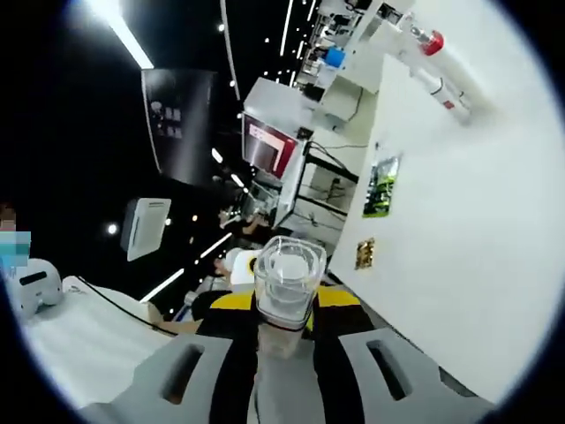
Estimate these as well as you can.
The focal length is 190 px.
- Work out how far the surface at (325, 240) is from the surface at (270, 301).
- 1.934 m
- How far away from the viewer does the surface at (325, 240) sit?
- 1.953 m
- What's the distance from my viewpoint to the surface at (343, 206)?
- 2.219 m
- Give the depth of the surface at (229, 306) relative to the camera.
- 0.084 m
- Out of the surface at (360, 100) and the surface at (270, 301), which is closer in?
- the surface at (270, 301)
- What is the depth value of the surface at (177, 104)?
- 0.524 m
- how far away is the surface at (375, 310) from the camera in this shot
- 0.251 m
